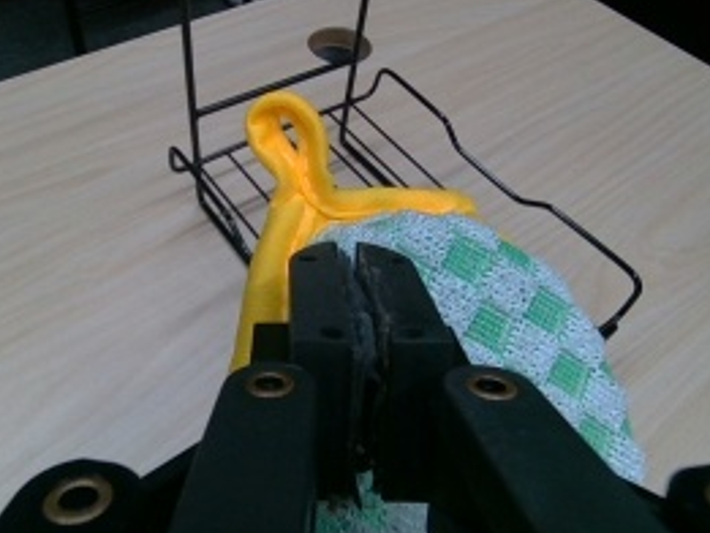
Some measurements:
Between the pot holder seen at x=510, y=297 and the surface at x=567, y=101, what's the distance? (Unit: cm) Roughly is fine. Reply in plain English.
Measured in 3D, the distance from the pot holder seen at x=510, y=297 to the surface at x=567, y=101 is 36 cm.
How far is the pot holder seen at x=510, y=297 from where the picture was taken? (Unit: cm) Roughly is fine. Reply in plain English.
In camera coordinates, the pot holder seen at x=510, y=297 has a depth of 14 cm.
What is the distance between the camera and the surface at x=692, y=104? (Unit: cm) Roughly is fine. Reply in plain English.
The surface at x=692, y=104 appears at a camera distance of 47 cm.
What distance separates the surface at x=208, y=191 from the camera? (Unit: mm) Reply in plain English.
In camera coordinates, the surface at x=208, y=191 has a depth of 337 mm.
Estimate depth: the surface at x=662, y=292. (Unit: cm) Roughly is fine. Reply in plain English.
Looking through the camera, the surface at x=662, y=292 is about 36 cm away.
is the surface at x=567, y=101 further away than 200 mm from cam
Yes.
